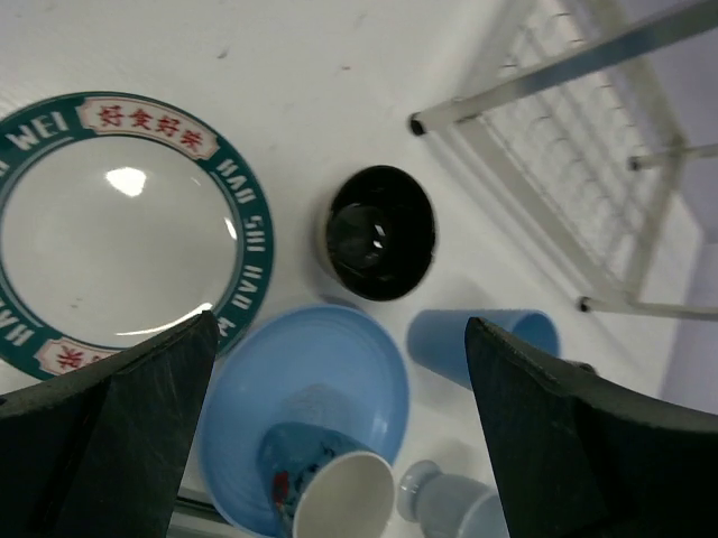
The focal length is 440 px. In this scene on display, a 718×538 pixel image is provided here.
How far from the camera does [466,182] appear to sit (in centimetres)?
49.4

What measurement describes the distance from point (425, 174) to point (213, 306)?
0.837 feet

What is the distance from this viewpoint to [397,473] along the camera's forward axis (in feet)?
1.50

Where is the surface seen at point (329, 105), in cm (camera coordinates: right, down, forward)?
(-2.5, -15.0, 39.6)

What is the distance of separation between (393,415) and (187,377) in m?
0.34

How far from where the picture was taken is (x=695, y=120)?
2.166 feet

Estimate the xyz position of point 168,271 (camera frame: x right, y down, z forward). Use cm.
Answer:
(-13.8, 0.0, 32.1)

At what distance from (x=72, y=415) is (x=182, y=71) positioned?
31.8 centimetres

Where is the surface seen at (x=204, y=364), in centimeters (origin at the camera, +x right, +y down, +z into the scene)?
(-4.8, 2.9, 13.8)

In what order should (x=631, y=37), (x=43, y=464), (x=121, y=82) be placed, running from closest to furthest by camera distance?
(x=43, y=464), (x=631, y=37), (x=121, y=82)

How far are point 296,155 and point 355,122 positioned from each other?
0.07 m

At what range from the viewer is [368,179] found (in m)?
0.37

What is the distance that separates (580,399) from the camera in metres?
0.08

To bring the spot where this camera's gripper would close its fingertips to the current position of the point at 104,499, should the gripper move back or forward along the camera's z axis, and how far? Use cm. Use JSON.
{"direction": "back", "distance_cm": 6.5}

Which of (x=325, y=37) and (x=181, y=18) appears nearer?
(x=181, y=18)

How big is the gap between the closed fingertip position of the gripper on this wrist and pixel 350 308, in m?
0.24

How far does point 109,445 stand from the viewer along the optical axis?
86 mm

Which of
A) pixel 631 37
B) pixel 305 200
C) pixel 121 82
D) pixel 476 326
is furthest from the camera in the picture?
pixel 305 200

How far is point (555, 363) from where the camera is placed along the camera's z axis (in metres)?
0.10

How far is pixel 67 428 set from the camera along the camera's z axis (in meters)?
0.07

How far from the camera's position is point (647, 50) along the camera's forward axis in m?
0.28

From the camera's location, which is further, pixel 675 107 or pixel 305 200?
pixel 675 107

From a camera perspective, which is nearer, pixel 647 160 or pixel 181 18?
pixel 181 18

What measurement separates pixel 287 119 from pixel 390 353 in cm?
23.4

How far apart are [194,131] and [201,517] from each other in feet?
0.98

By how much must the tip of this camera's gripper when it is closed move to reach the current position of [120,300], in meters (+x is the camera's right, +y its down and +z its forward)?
(-0.159, 0.003, 0.155)

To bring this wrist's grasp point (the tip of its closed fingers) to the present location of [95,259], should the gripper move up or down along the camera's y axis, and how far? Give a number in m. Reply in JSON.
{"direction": "up", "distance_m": 0.026}
